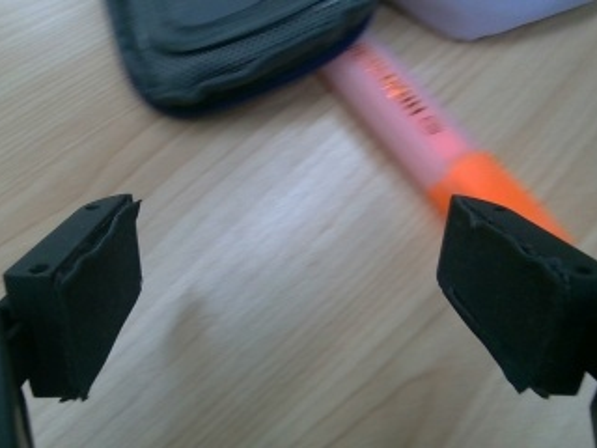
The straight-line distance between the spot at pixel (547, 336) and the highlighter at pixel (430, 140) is 8.3 centimeters.
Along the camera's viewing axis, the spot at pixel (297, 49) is 14.2 centimeters out.
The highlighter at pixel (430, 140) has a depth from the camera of 14.2 centimeters.
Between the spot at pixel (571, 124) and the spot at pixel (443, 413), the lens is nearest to the spot at pixel (443, 413).
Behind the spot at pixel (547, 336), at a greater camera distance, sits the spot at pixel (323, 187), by 7.3 centimeters.
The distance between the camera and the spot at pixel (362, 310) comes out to 13.1 centimeters.
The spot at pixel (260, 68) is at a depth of 14.1 centimeters.
